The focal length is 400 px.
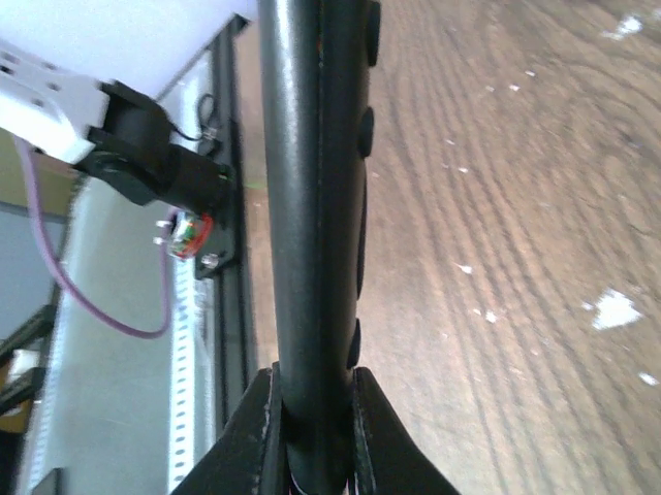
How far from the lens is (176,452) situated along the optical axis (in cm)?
37.6

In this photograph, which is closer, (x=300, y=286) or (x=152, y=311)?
(x=300, y=286)

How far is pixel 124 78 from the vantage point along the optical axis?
2.193ft

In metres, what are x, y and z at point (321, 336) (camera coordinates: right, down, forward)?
(-0.001, 0.015, 0.067)

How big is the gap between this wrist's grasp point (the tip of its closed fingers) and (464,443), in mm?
161

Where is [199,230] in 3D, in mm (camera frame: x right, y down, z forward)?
(-141, -19, 441)

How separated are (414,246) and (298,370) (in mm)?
217

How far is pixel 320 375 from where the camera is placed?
70 mm

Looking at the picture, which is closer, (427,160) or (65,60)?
(427,160)

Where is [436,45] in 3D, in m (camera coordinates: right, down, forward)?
(0.085, -0.159, 0.315)

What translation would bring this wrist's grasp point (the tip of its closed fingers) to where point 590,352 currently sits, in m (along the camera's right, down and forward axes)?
(0.126, 0.017, 0.099)

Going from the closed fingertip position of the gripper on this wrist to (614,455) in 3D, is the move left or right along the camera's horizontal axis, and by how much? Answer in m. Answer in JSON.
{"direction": "right", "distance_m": 0.125}

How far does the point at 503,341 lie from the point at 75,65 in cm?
73.2

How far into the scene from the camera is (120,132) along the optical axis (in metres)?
0.344

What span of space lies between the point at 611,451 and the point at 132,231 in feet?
1.991

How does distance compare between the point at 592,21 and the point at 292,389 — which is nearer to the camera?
the point at 292,389

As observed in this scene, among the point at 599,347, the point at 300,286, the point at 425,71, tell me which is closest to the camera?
the point at 300,286

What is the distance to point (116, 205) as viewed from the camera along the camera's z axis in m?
0.680

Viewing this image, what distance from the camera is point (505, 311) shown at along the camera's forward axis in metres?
0.225

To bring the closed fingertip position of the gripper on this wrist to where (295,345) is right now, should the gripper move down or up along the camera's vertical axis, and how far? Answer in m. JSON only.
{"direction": "up", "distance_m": 0.018}

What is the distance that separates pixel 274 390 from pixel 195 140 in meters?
0.507

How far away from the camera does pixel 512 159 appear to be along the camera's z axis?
248 millimetres

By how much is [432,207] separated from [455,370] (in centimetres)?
10.8

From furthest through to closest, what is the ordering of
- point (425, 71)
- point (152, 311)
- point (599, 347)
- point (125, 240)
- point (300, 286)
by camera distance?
point (125, 240)
point (152, 311)
point (425, 71)
point (599, 347)
point (300, 286)

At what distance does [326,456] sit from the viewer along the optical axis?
7.7 cm

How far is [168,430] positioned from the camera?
0.394m

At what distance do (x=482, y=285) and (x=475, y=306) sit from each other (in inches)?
0.53
